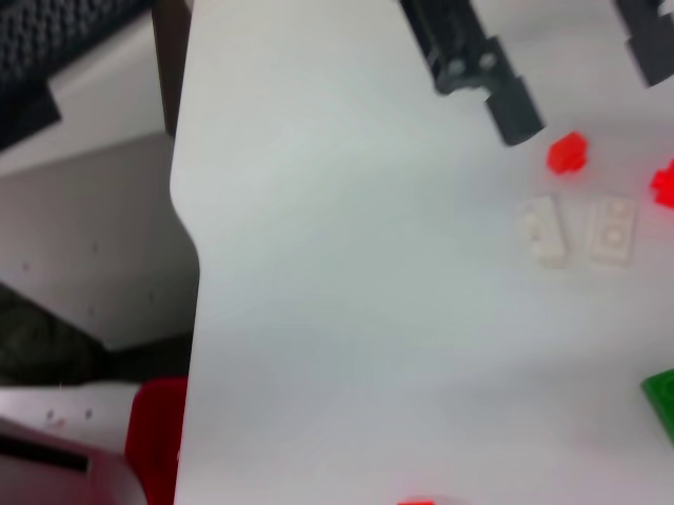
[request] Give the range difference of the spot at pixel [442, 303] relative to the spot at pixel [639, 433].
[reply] It's 3.9 centimetres farther away.
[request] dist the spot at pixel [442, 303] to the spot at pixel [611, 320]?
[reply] Estimated: 7.2 centimetres.
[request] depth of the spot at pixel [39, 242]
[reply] About 74.5 centimetres from the camera.
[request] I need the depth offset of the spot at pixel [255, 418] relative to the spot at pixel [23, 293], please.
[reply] Close to -55.6 centimetres.
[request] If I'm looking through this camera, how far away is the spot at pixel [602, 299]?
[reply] 28.4 centimetres.
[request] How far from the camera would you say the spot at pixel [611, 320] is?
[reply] It's about 27.9 centimetres away.
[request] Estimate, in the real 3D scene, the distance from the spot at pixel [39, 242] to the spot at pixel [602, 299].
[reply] Close to 65.6 centimetres.
